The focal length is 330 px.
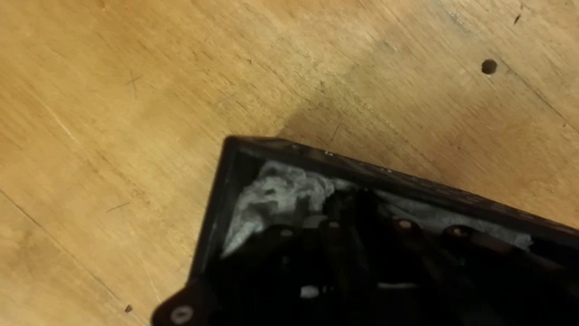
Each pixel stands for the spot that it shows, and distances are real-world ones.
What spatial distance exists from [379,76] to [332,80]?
0.103ft

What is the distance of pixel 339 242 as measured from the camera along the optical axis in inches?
4.33

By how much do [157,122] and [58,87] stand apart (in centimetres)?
7.7

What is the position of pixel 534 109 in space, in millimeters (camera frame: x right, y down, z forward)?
(159, -36, 217)

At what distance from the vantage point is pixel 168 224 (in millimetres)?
241

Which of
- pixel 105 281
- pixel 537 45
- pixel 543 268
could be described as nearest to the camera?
pixel 543 268

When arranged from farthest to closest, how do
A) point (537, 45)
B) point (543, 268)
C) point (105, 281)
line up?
point (105, 281) → point (537, 45) → point (543, 268)

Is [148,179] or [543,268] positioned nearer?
[543,268]

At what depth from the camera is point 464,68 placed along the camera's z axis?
218mm

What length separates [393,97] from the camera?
22.3cm

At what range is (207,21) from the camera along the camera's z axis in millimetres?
227

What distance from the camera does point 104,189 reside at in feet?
0.795

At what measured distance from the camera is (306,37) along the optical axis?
8.81 inches

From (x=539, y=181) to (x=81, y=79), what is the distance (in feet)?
1.062

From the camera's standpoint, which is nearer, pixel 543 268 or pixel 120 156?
pixel 543 268

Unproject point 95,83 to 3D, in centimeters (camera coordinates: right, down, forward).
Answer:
(-13.9, -5.8, 23.7)

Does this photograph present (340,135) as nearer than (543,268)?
No

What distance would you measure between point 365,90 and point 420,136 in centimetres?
4.9

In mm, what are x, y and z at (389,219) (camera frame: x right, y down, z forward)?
(39, 22, 132)

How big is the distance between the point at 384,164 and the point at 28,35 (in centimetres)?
26.8

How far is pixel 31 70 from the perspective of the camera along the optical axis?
239 mm

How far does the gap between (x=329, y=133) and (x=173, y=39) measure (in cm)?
12.6

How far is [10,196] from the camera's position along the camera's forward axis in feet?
0.813
